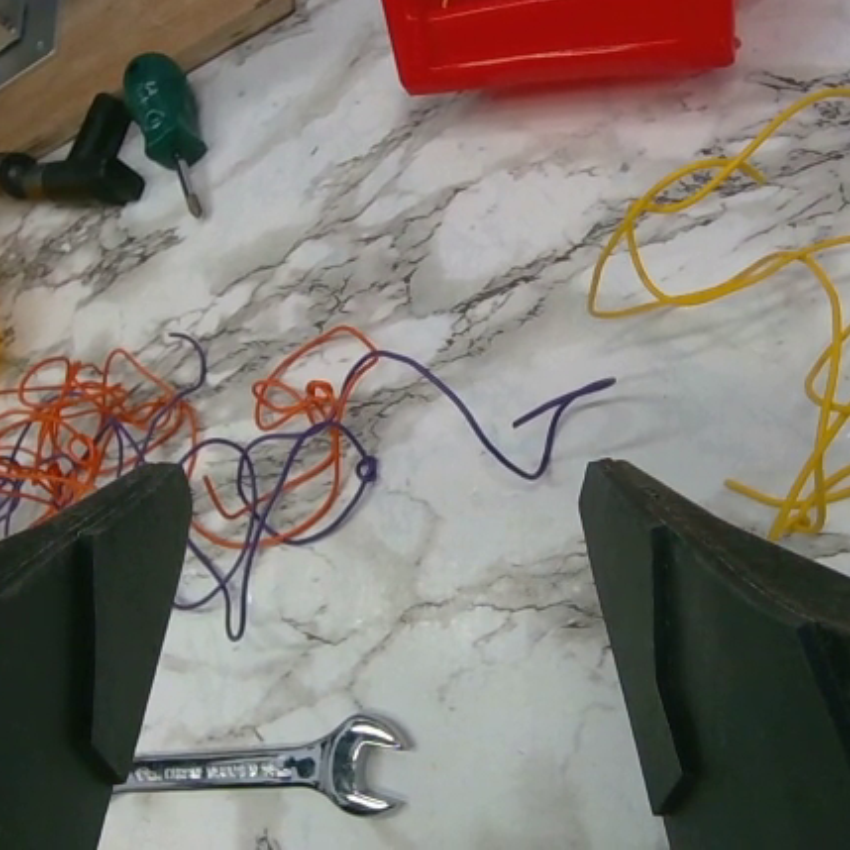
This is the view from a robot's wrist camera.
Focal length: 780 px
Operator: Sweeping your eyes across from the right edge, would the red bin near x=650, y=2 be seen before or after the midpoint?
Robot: before
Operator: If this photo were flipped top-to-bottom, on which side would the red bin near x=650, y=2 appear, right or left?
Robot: right
